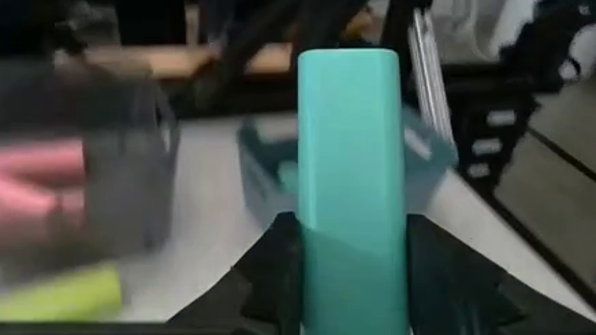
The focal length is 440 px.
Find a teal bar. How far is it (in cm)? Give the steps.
Location: (354, 204)
Endpoints: (300, 220), (405, 217)
Apparent size = √((405 - 300)² + (220 - 217)²) = 105 px
Actual size ≈ 2.3 cm
Distance from the camera = focal length × actual size / apparent size = 440 × 2.3 / 105 = 9.6 cm
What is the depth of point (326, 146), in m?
0.098
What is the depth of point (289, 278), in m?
0.073
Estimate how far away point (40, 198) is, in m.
0.264
